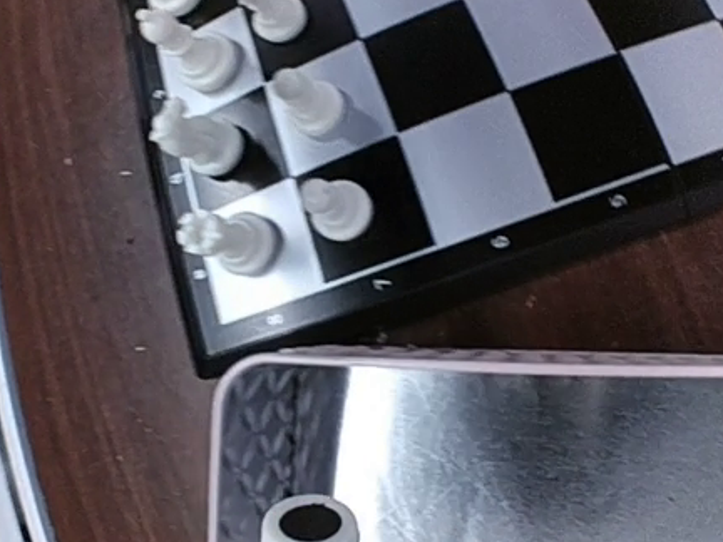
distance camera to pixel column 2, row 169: 21.7 cm.
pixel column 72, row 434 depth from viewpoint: 19.2 cm.
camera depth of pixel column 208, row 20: 16.8 cm.
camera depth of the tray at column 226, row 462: 12.2 cm.
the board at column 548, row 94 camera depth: 13.6 cm.
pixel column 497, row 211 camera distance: 13.8 cm.
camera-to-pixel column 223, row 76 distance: 16.1 cm.
